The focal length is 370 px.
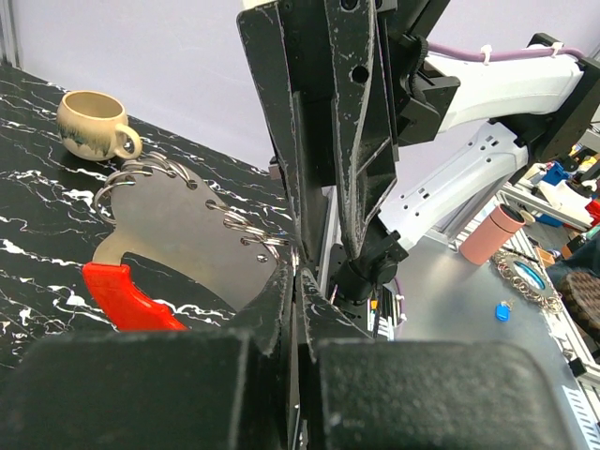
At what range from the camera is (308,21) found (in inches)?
6.65

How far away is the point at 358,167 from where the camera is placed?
0.177 metres

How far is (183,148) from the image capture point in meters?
0.726

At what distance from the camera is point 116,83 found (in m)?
0.756

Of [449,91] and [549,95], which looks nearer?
[449,91]

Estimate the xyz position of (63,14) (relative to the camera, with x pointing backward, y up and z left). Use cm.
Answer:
(-69.0, 40.8, 45.4)

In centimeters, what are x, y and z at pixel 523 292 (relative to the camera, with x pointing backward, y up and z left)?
(-80.8, -14.2, -49.6)

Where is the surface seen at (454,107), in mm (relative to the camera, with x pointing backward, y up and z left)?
(-331, 110, -139)

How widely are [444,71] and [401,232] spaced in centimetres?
21.9

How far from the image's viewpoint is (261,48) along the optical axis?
6.80 inches

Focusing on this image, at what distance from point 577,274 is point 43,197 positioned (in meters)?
1.618

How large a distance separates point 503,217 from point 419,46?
60.0cm

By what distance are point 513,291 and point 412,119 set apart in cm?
67.7

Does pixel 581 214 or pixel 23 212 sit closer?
pixel 23 212

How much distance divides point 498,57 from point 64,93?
75.6cm

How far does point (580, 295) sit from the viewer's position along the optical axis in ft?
4.004

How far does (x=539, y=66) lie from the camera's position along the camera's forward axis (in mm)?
362

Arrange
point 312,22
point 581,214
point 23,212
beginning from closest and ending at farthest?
point 312,22, point 23,212, point 581,214

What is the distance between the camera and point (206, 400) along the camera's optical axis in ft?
0.118

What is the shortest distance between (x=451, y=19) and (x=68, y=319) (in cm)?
73.5

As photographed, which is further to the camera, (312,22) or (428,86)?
(428,86)

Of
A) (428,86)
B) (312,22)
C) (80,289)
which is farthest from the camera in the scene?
(80,289)

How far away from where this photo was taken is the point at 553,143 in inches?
16.89
